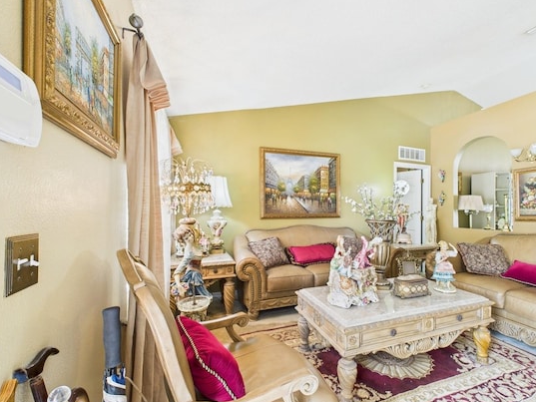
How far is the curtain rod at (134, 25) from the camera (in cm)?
134.6
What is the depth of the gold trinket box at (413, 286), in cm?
216.0
